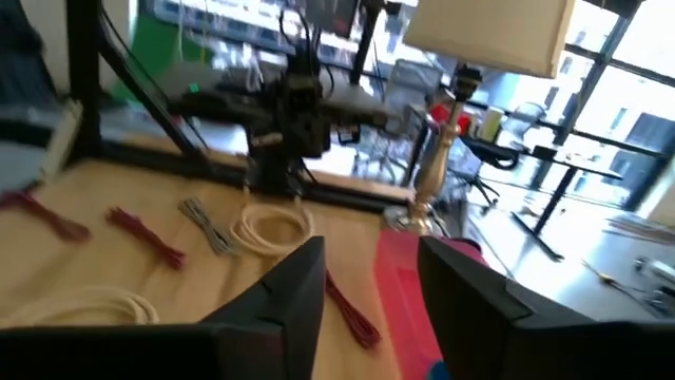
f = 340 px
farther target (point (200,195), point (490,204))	Point (490,204).
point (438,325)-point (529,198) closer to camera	Point (438,325).
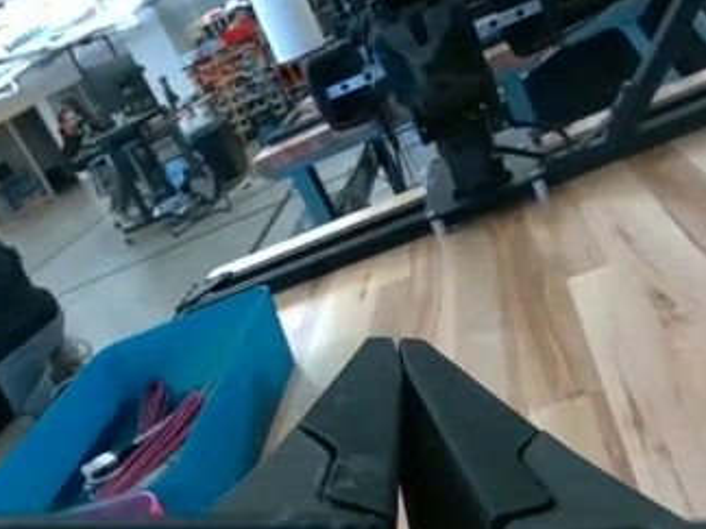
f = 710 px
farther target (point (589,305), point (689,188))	Point (689,188).
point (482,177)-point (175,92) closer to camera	Point (482,177).
